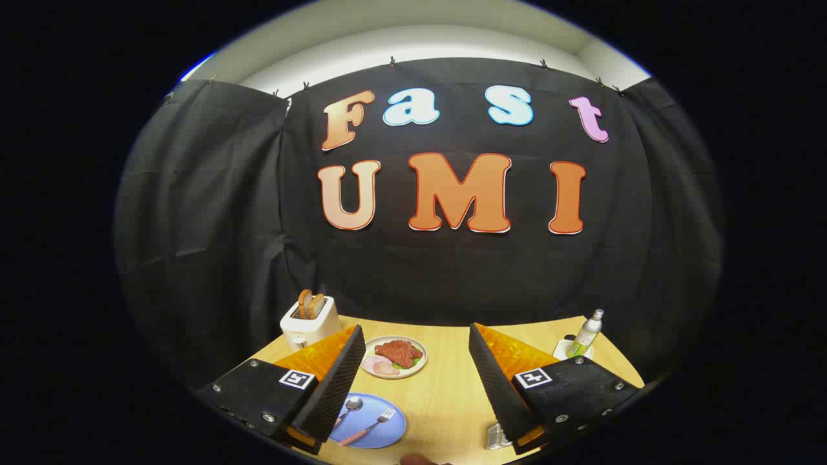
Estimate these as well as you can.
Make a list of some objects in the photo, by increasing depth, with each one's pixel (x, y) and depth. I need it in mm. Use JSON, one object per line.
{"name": "white toaster", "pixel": [299, 333], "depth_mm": 414}
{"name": "orange letter", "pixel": [566, 220], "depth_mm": 616}
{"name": "orange letter", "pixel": [483, 184], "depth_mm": 661}
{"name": "orange letter", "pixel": [351, 109], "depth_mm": 749}
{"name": "orange letter", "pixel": [330, 177], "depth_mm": 815}

